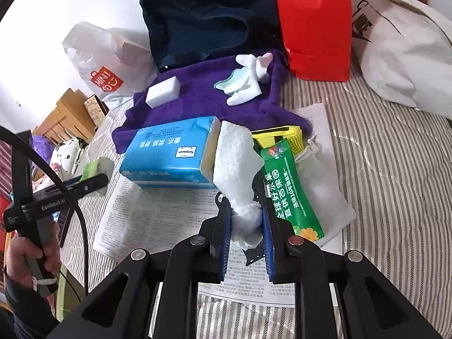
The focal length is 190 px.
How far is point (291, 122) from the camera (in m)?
0.254
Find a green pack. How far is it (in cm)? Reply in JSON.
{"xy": [290, 201], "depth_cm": 19.2}
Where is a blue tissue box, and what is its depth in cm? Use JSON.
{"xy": [170, 154], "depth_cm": 23.0}
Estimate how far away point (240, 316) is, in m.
0.151
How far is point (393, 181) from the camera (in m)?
0.188
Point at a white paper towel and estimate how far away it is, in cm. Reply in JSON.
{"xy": [238, 163], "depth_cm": 11.4}
